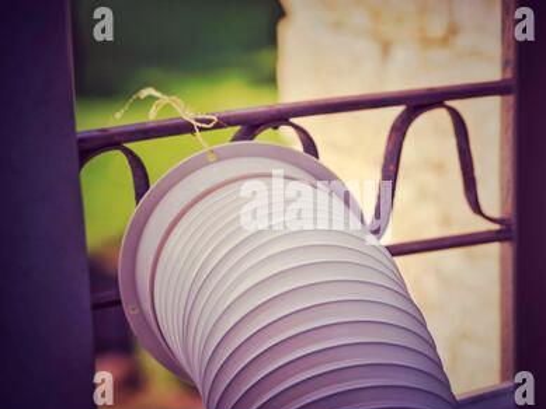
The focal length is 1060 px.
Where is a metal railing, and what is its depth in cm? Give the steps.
Location: (326, 105)
Edges: (77, 143), (469, 147)
Size in the image = √((469 - 77)² + (147 - 143)²) = 392 px
Actual size ≈ 32.8 cm
Distance from the camera = focal length · actual size / size in the image = 1060 · 32.8 / 392 = 88.7 cm
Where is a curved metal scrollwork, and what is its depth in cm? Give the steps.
Location: (396, 160)
Edges: (382, 172), (470, 154)
Size in the image = √((470 - 382)² + (172 - 154)²) = 90 px
Actual size ≈ 7.9 cm
Distance from the camera = focal length · actual size / size in the image = 1060 · 7.9 / 90 = 93.0 cm
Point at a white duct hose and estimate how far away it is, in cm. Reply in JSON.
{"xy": [277, 297], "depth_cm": 69.1}
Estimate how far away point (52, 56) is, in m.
0.775
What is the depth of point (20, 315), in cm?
79.4
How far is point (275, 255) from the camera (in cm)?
70.8
